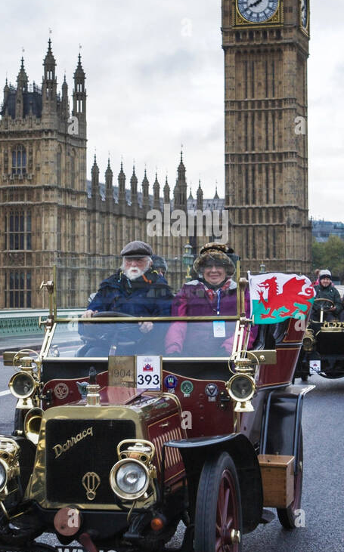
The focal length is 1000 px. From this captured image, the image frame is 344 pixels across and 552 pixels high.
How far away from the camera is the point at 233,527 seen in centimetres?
519

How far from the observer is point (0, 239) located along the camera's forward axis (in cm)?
6747

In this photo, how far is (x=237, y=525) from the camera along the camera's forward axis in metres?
5.21

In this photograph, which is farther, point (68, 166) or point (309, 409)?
point (68, 166)

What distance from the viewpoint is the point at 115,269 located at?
7.25m

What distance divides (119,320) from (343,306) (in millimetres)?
10207

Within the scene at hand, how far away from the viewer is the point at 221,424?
5.65 metres

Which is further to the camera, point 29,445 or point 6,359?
point 6,359

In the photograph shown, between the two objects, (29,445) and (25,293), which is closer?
(29,445)

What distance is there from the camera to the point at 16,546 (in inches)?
194

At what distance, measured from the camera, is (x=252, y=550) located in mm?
6382

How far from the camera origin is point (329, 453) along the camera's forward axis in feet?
31.9

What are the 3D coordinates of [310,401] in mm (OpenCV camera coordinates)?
(1950, 1768, 14049)

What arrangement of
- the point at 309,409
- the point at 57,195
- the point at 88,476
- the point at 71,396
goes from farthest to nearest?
the point at 57,195
the point at 309,409
the point at 71,396
the point at 88,476

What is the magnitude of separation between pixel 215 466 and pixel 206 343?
1.05 metres

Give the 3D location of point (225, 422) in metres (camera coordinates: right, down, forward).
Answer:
(0.30, 0.83, 5.65)

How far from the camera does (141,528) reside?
472 centimetres

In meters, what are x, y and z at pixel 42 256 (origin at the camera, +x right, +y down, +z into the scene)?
(-8.56, -1.30, 66.13)

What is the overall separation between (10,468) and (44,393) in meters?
0.99

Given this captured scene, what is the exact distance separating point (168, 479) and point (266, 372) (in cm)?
190

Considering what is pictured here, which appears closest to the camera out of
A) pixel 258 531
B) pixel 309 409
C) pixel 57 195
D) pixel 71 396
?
pixel 71 396

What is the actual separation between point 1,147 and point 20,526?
209ft

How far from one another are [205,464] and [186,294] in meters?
1.61
